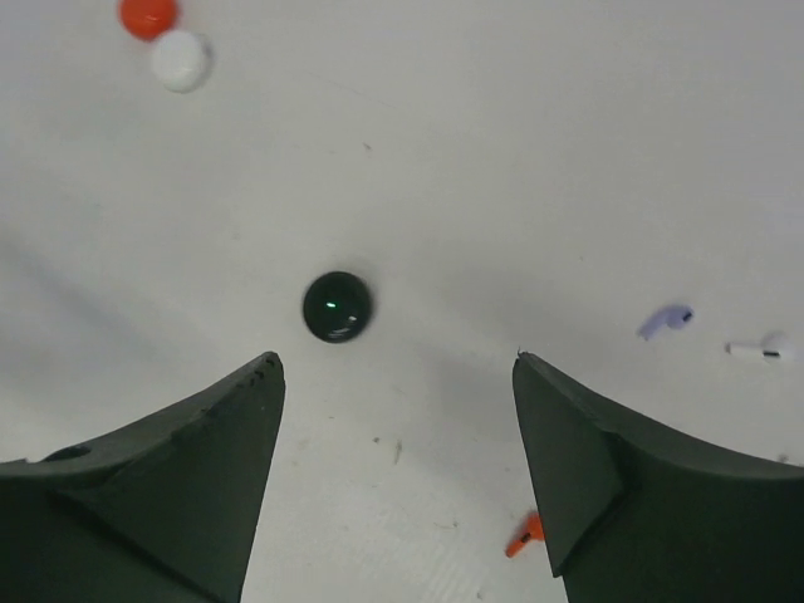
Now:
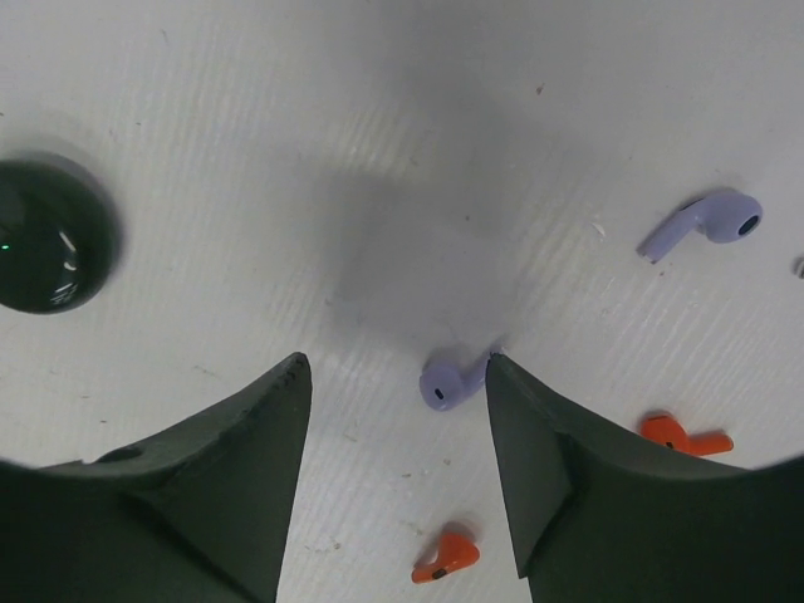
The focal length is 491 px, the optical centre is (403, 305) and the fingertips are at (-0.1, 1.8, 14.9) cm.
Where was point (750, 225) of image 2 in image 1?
[689, 317]
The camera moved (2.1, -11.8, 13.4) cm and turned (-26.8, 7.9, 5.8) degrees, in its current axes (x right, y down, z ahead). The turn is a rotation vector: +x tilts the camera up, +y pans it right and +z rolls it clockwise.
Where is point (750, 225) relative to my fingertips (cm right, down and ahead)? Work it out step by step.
Same point in image 1: (689, 317)
Lens distortion: small
With the camera's turn undone = (689, 317) rotated by (26.8, -7.9, -5.8) degrees = (618, 51)
Shift in y = 51 - 225 = -174 px
Pixels from centre = 51 - 305 = -254 px
Depth = (focal length × move down - pixels from centre × move ahead) / shift = (491 × (-11.8) - (-254) × 13.4) / (-174) = (-5793.8 - (-3403.6)) / (-174) = -2390.2 / (-174) = 13.7 cm
Right of the camera = (x - centre x) × depth / focal length = (750 - 403) × 13.7 / 491 = 9.7 cm
Down from the camera = (y - centre y) × depth / focal length = (225 - 305) × 13.7 / 491 = -2.2 cm
Offset = (right, down, depth) - fingertips = (9.7, -2.2, 13.7) - (-0.1, 1.8, 14.9) = (9.8, -4.0, -1.2) cm
Is that point where the fingertips would close? no
